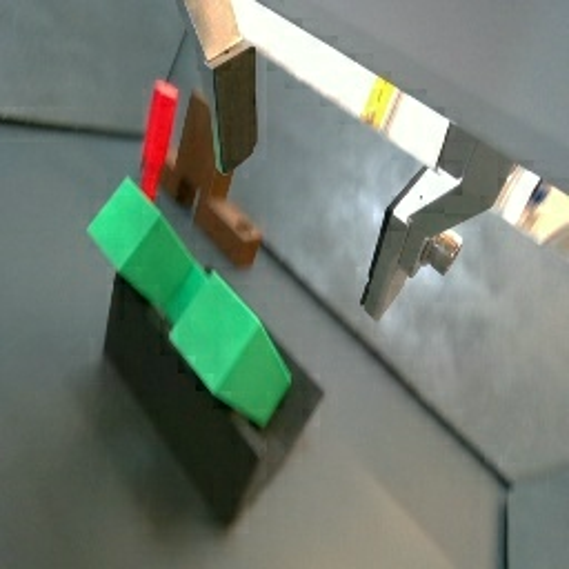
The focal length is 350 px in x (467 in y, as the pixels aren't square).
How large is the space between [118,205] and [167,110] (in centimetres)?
17.5

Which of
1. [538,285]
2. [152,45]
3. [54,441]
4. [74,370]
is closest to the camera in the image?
[54,441]

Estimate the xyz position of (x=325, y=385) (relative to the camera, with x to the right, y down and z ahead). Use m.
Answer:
(0.042, 0.065, 0.306)

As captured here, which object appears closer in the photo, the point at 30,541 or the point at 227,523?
the point at 30,541

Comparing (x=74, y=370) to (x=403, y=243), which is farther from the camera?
(x=74, y=370)

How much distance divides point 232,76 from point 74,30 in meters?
0.413

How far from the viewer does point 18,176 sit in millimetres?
317

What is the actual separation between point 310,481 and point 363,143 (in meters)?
0.344

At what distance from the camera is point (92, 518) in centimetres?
16.2

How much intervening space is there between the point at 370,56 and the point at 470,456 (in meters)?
0.342

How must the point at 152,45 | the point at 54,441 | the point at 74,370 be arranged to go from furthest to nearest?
the point at 152,45 > the point at 74,370 > the point at 54,441

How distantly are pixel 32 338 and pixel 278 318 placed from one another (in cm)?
20.3

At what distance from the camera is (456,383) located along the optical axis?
0.349 metres

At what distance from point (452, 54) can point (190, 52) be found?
591mm

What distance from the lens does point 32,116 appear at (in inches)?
15.16

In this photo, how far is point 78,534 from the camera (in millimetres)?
155

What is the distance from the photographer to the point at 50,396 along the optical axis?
0.631 ft

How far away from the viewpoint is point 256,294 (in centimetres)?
35.8

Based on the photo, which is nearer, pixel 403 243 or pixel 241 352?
pixel 403 243

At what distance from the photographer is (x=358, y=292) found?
0.393 meters

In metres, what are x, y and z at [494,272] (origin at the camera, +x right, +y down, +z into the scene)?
(0.240, -0.012, 0.382)

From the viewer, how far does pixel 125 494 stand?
0.175 metres

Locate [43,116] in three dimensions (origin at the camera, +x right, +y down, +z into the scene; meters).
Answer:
(-0.269, -0.146, 0.395)
